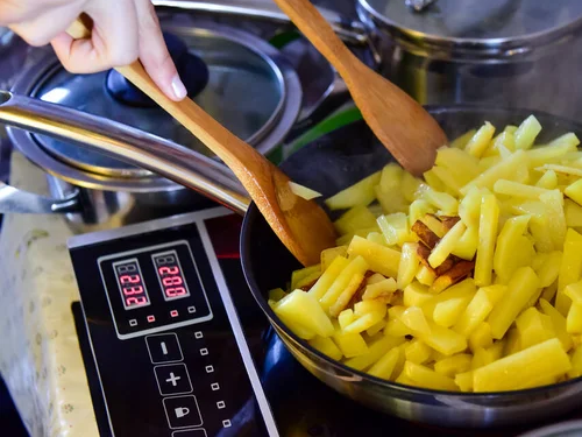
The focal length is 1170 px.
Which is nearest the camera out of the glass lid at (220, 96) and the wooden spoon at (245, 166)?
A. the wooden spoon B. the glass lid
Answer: A.
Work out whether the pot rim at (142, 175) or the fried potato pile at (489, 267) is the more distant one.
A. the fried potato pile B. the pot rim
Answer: B.
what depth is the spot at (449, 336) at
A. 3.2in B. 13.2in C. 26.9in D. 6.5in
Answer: C.
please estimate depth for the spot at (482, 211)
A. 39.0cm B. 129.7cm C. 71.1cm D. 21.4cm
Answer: C.
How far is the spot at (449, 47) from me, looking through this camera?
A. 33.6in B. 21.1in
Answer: A.
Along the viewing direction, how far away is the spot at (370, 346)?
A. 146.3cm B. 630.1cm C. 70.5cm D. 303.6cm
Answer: C.
